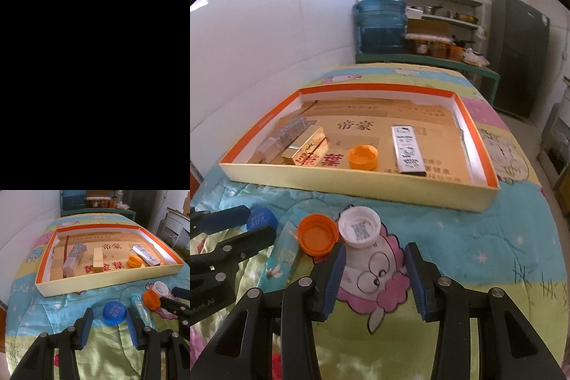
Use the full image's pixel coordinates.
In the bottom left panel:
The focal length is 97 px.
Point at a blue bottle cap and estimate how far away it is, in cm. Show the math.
Pixel: (114, 314)
Edge pixels: (112, 325), (116, 301)
Size in the image = √((116 − 112)² + (325 − 301)²) = 24 px
True size ≈ 3.0 cm
Distance from the camera = focal length × true size / size in the image = 97 × 3.0 / 24 = 12.1 cm
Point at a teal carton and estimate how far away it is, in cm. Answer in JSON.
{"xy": [142, 311], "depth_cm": 12.2}
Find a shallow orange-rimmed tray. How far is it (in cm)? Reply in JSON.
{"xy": [110, 284], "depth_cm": 15.0}
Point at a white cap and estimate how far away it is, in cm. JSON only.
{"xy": [161, 288], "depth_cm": 15.9}
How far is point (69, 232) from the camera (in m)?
0.252
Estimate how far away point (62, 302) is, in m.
0.126
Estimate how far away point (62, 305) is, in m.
0.123
